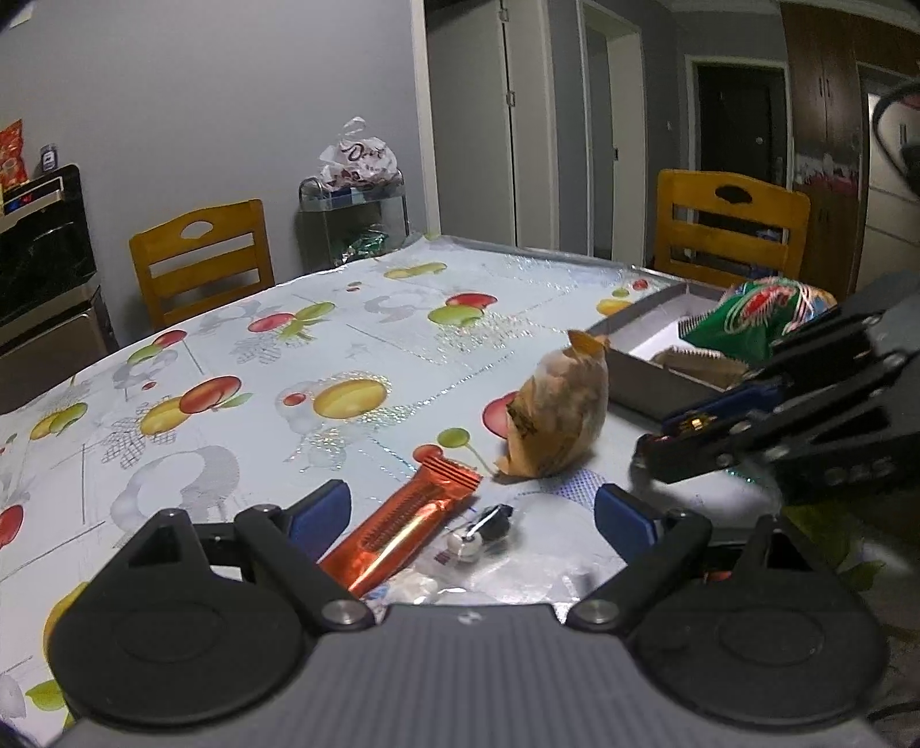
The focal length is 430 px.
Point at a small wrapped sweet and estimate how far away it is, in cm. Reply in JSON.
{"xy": [480, 533], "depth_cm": 17.2}
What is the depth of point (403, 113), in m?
1.452
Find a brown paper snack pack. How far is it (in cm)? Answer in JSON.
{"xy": [561, 420], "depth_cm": 20.4}
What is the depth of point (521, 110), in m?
2.076
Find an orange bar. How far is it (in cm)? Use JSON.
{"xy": [403, 524], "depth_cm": 17.7}
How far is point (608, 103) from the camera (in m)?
2.686
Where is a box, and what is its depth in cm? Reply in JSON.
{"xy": [639, 380], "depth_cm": 24.3}
